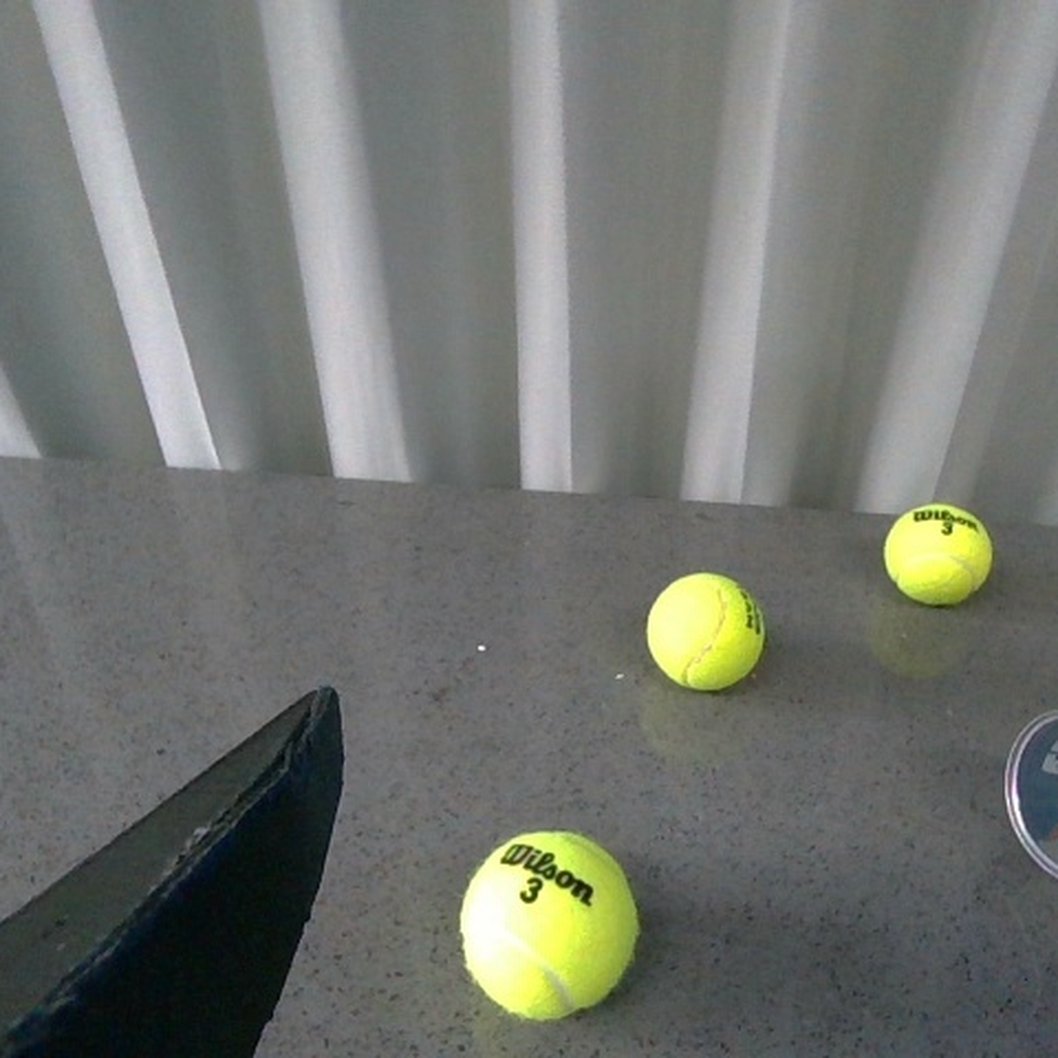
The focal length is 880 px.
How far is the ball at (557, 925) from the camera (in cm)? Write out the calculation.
Actual size ≈ 6.7 cm
Edges: (461, 925), (638, 925)
Size in the image = 638 - 461 = 177 px
Depth = focal length * actual size / size in the image = 880 * 6.7 / 177 = 33.3 cm
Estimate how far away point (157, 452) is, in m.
0.739
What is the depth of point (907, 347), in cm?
63.5
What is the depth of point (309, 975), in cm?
35.1
